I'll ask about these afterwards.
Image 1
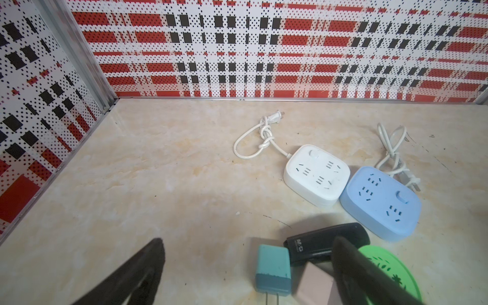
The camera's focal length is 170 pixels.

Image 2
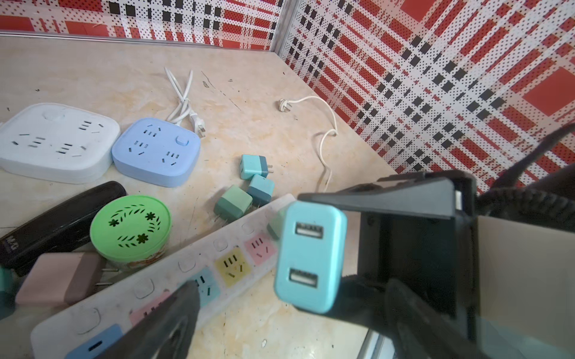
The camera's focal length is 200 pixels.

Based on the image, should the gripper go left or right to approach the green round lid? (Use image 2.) left
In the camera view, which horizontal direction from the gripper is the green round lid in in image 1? right
